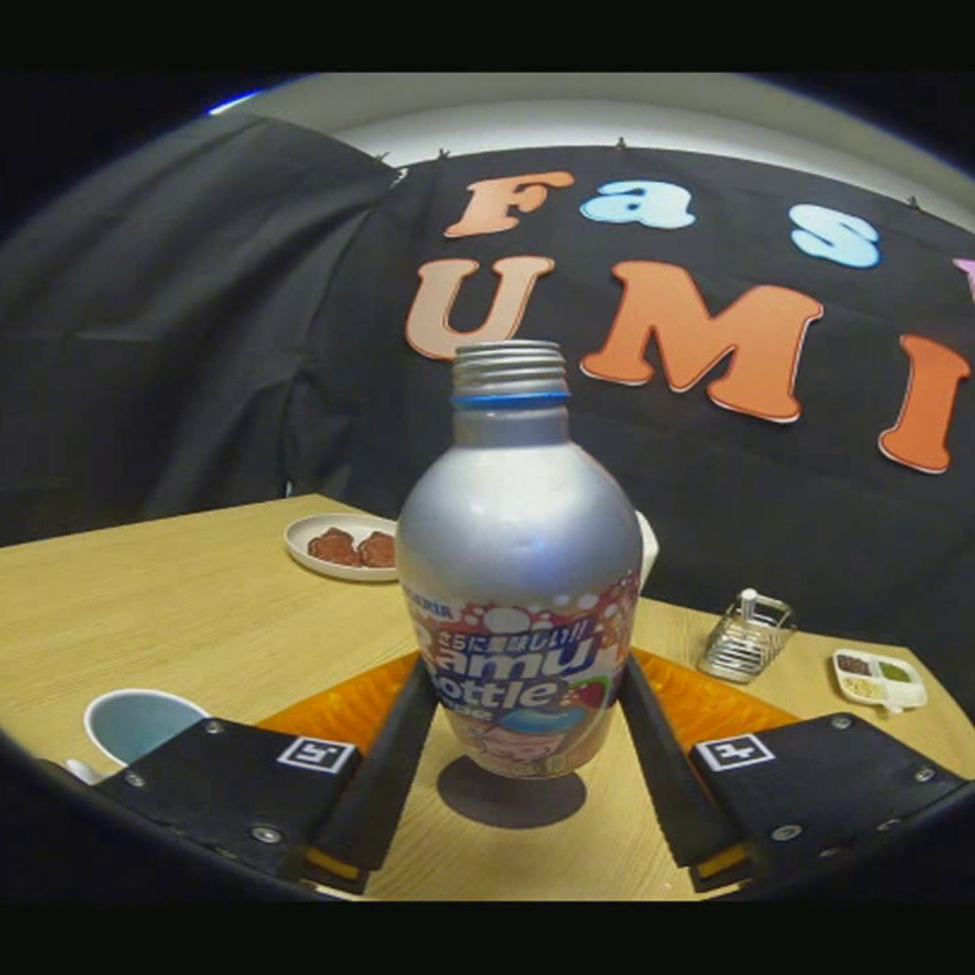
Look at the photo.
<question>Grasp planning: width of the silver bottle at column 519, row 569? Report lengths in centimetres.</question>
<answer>6.0</answer>
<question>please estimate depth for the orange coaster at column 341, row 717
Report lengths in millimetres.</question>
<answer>98</answer>
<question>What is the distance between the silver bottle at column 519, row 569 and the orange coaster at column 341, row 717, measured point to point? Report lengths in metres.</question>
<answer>0.068</answer>
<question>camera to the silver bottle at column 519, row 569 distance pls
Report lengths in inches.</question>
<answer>3.6</answer>
